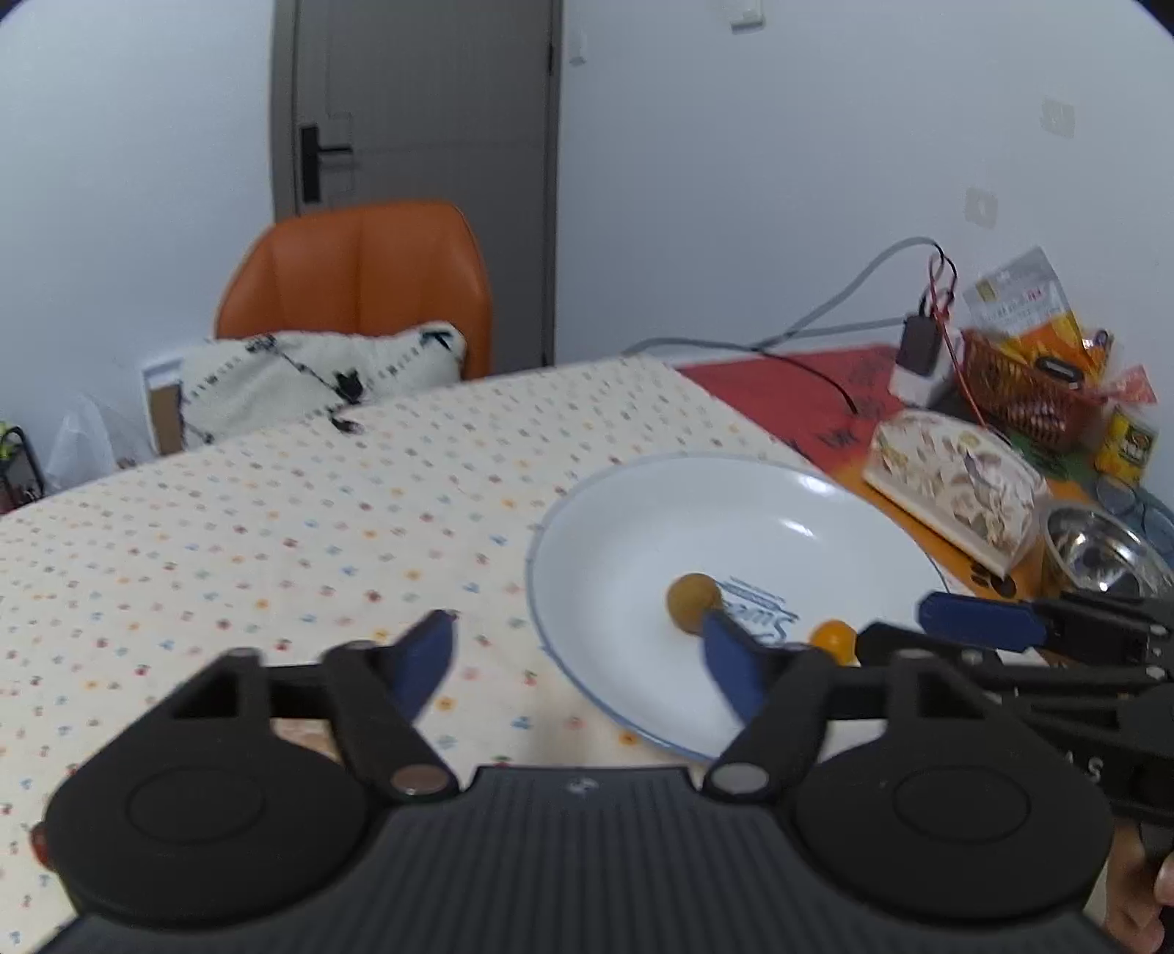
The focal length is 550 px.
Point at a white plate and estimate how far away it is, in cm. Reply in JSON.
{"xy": [817, 555], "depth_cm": 29.5}
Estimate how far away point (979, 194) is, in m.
0.55
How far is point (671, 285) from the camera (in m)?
1.27
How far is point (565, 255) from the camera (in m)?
1.68
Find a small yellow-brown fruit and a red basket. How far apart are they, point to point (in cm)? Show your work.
Small yellow-brown fruit: at (695, 594), depth ~ 24.3 cm
Red basket: at (1009, 389), depth ~ 51.6 cm
Difference across the image ~ 50.9 cm
Depth difference = 51.6 - 24.3 = 27.3 cm
Total distance = sqrt(difference across the image**2 + depth difference**2) = sqrt(50.9**2 + 27.3**2) = 57.8 cm
